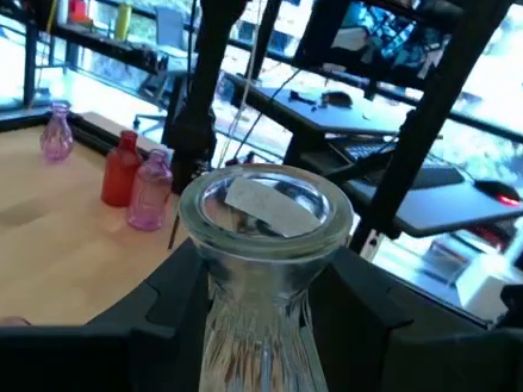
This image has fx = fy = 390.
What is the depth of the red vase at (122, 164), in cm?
66.4
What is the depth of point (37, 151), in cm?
78.1
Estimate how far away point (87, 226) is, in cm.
60.6
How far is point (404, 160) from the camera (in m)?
0.542
